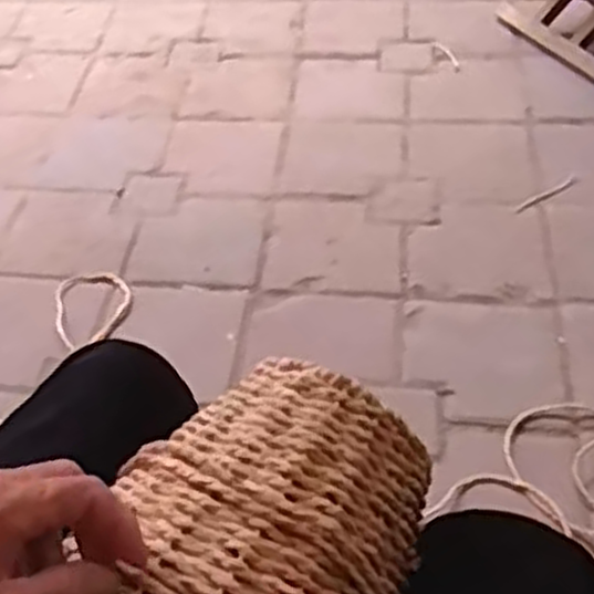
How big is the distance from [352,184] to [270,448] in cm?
99.0

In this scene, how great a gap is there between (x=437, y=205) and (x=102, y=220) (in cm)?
52.8

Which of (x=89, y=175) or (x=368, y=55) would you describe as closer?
(x=89, y=175)

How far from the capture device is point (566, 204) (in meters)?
1.355

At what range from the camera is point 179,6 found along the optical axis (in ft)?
5.956

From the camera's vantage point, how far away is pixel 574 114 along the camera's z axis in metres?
1.504

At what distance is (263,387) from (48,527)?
0.518 feet

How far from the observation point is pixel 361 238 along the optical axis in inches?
51.62

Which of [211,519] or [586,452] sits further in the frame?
[586,452]

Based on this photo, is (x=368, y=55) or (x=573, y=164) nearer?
(x=573, y=164)

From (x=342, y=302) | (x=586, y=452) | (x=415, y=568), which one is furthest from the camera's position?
(x=342, y=302)

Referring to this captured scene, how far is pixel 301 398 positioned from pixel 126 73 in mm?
1324

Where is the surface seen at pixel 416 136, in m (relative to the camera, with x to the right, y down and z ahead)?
(0.202, -0.275, 1.489)

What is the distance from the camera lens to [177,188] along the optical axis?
1.412 meters

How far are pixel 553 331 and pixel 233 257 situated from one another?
0.454 m

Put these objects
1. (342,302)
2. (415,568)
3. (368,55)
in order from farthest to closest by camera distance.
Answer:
(368,55), (342,302), (415,568)

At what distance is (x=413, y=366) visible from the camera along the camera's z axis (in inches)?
44.55

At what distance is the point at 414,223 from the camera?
4.361 ft

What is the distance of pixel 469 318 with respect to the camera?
47.23 inches

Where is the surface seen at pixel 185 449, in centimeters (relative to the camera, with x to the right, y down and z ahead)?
(-5.8, 7.8, 45.0)

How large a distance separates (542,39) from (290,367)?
54.10 inches

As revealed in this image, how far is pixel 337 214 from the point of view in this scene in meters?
1.351

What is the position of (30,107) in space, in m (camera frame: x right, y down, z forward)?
(-0.504, -0.358, 1.599)
